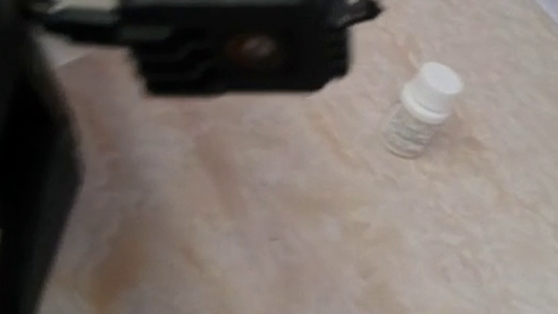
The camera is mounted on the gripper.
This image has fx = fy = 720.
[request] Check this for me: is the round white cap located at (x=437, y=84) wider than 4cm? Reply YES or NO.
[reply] NO.
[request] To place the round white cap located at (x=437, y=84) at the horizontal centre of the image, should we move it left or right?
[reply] Left.
